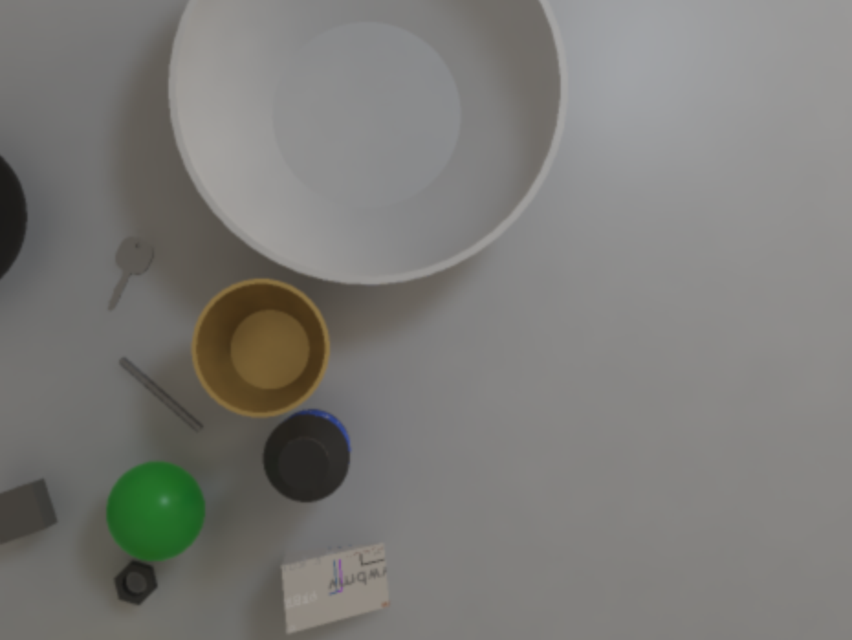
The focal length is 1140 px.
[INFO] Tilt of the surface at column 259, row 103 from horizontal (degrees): 34
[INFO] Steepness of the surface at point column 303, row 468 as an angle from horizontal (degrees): 0
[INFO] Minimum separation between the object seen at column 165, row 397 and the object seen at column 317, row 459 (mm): 51
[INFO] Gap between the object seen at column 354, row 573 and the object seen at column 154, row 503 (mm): 60
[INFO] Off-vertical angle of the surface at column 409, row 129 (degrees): 90
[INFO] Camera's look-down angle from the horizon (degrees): 86
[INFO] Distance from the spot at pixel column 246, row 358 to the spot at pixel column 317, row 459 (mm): 155
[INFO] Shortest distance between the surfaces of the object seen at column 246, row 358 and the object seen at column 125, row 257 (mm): 73
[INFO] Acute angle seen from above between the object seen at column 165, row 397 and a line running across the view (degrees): 41
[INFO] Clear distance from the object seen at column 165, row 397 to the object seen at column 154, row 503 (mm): 31
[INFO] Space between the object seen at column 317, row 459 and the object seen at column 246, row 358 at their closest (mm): 4
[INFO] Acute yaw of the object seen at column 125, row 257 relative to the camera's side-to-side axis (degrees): 66
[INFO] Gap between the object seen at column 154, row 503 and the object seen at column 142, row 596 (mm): 14
